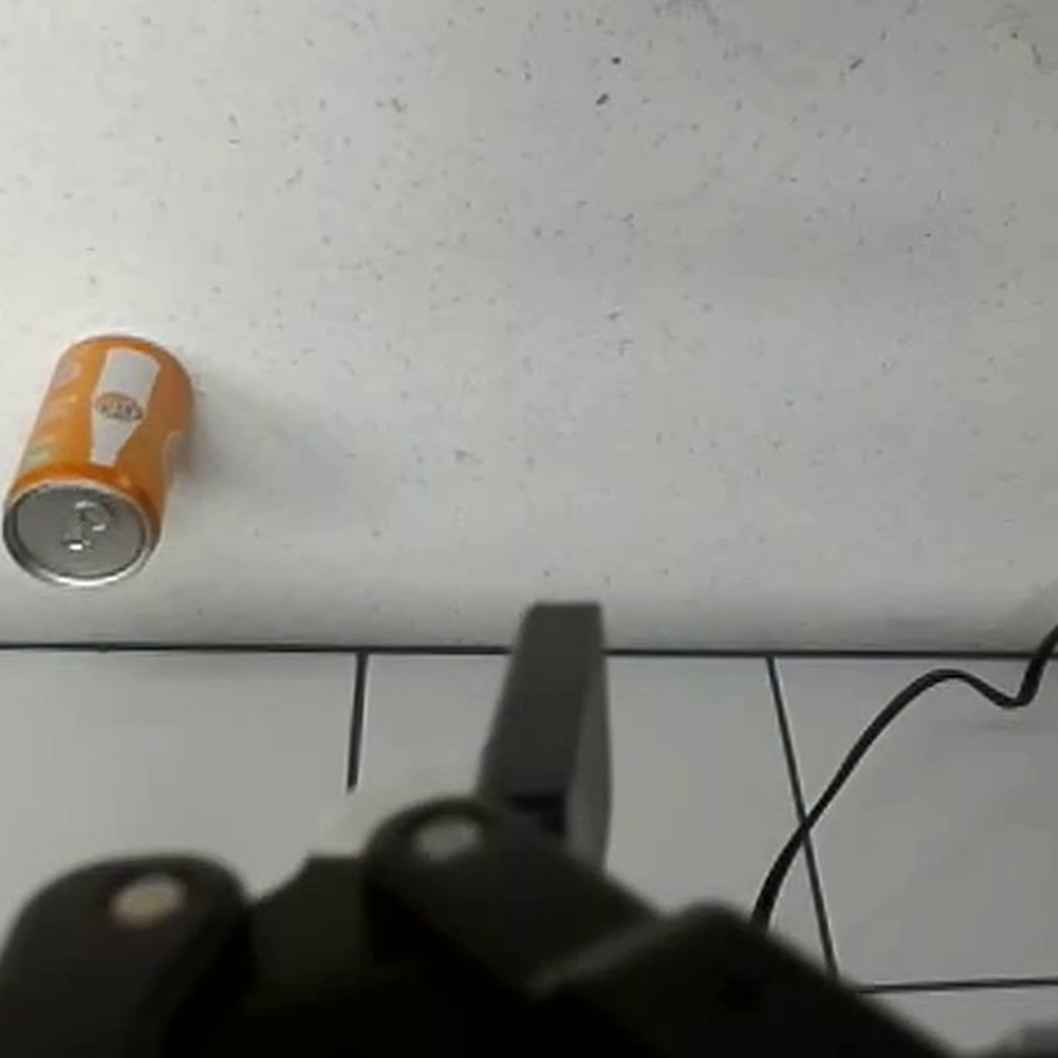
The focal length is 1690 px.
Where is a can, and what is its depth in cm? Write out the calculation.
Pixel: (82, 502)
Endpoints: (28, 437), (169, 484)
Size in pixels = sqrt((169 - 28)^2 + (484 - 437)^2) = 149 px
Actual size: about 5.5 cm
Distance from the camera = focal length * actual size / size in pixels = 1690 * 5.5 / 149 = 62.4 cm
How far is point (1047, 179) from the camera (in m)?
0.721
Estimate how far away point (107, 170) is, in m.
0.665
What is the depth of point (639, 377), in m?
0.755
